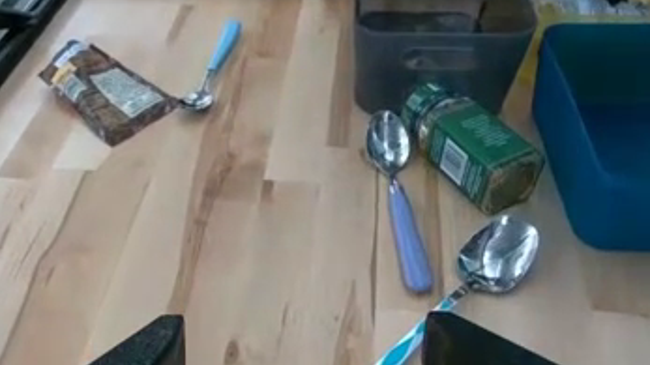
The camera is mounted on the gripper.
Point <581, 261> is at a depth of 41.3 cm.
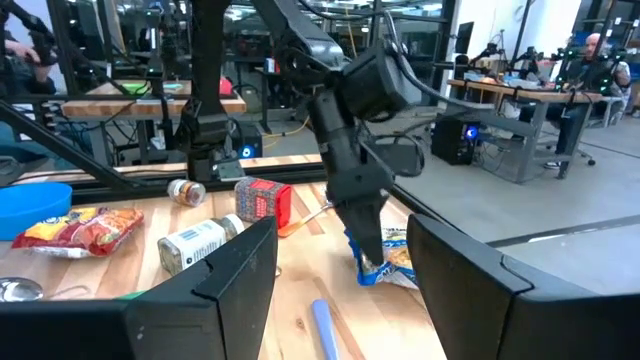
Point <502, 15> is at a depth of 404.9 cm.
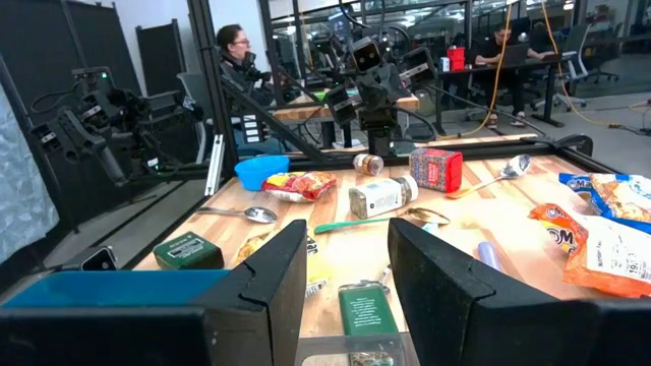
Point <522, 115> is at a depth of 438.3 cm.
